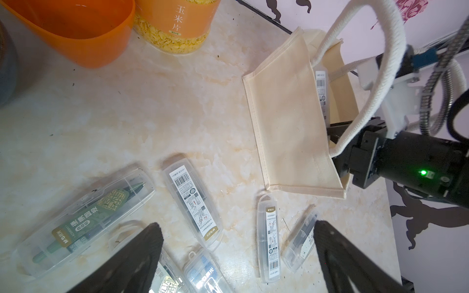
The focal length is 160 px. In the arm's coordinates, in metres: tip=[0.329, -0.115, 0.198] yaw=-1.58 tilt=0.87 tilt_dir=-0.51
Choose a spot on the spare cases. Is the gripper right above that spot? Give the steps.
Spare cases: pixel (193, 203)
Going straight down, the gripper lands at: (178, 205)
Offset right in the picture ~ 0.020 m
Offset up in the picture ~ 0.003 m
Picture right, in the arm's axes = (cos(yaw), sin(yaw)) = (cos(-1.58), sin(-1.58)) = (-0.009, -1.000)
Picture up, in the arm's axes = (-sin(yaw), cos(yaw)) = (1.000, -0.009)
Move = offset right * picture right + offset up * picture up = 0.020 * (-0.009, -1.000) + 0.003 * (1.000, -0.009) = (0.003, -0.020) m
Goal = tip + move = (0.329, -0.115) + (0.003, -0.020) = (0.332, -0.135) m
Distance to move = sqrt(0.003**2 + (-0.020)**2) = 0.02022 m
Lined up (within 0.02 m)? 0.02022 >= 0.02, so no
